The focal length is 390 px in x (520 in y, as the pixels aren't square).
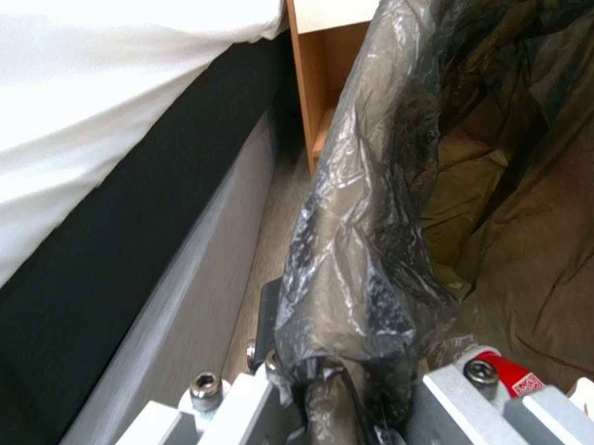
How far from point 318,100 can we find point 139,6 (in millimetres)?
617

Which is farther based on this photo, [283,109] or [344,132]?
[283,109]

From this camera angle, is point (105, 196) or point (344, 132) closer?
point (344, 132)

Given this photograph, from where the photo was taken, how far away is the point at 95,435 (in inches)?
13.17

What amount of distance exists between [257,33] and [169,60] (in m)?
0.275

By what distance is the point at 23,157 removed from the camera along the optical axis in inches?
10.31

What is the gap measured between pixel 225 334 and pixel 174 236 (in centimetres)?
13.6

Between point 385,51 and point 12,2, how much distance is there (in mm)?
278

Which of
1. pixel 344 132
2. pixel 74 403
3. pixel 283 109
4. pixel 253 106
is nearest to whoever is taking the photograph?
pixel 344 132

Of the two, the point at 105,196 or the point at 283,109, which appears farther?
the point at 283,109

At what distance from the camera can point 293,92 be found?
3.388ft

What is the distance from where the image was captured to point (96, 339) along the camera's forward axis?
0.340 meters

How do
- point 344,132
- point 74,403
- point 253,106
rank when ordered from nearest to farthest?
point 344,132 < point 74,403 < point 253,106

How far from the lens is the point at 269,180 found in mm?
873

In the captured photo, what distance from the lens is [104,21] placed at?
342 millimetres

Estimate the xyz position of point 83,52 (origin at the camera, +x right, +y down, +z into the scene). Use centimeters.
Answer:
(-17.8, -10.7, 32.0)

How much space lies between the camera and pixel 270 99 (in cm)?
76.3

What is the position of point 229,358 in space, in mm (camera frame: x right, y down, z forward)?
(-96, 143, 537)

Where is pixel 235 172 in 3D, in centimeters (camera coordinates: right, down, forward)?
(-9.8, -5.9, 61.3)

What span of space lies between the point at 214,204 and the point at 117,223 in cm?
19.0

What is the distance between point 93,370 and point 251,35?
1.531 feet

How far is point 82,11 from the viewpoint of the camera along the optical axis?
12.62 inches

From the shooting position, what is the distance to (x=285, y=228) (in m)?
0.820
